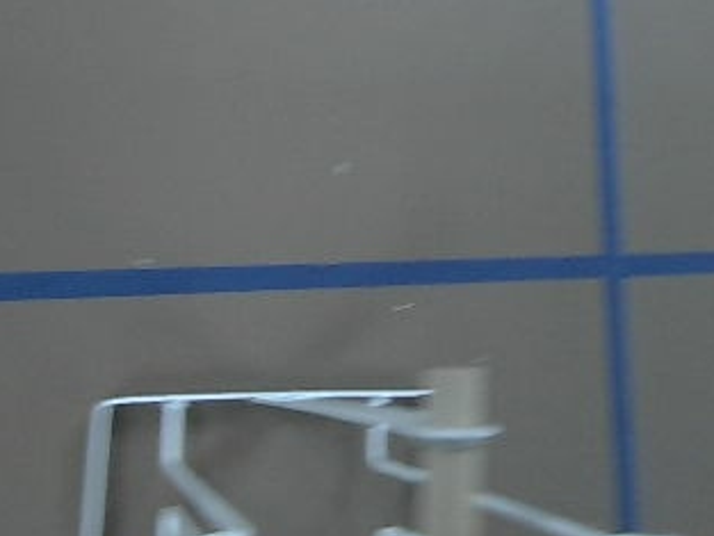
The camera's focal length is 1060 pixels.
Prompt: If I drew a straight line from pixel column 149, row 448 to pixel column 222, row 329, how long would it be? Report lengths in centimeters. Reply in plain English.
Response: ~5.0 centimeters

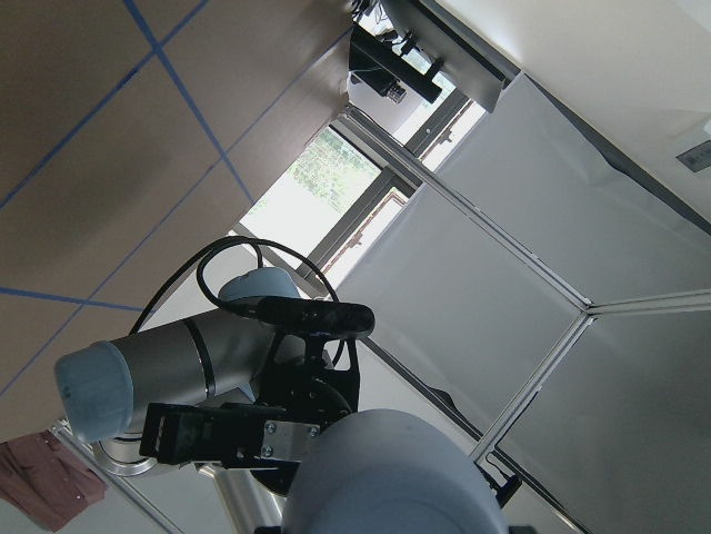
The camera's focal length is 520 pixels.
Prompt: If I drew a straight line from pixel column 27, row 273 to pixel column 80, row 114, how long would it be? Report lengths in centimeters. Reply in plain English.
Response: ~29.3 centimeters

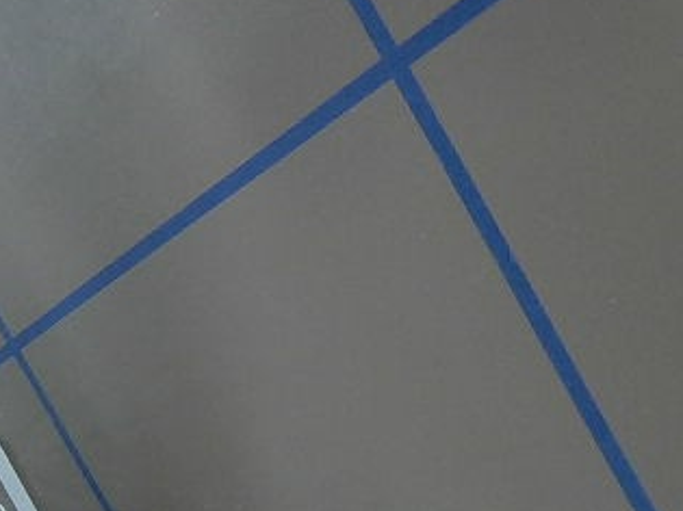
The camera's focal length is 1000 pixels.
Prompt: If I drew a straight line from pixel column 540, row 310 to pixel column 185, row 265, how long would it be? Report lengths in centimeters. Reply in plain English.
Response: ~22.0 centimeters

